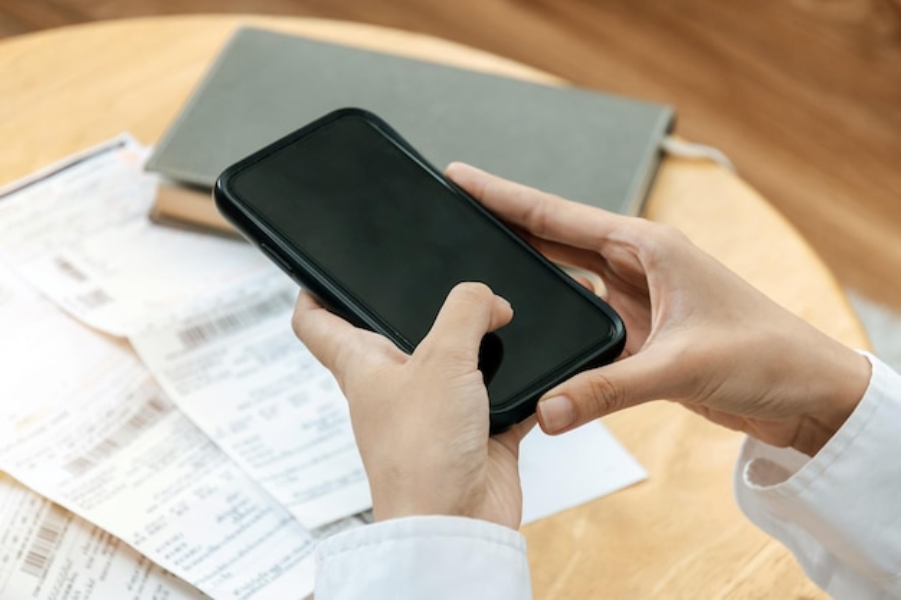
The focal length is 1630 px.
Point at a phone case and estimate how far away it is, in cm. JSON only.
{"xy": [374, 321], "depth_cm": 53.1}
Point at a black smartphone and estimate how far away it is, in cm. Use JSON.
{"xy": [412, 252], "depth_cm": 55.1}
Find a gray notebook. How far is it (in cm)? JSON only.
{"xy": [423, 114], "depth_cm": 67.5}
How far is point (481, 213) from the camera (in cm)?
56.6
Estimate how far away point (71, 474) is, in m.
0.565
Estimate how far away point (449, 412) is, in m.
0.482
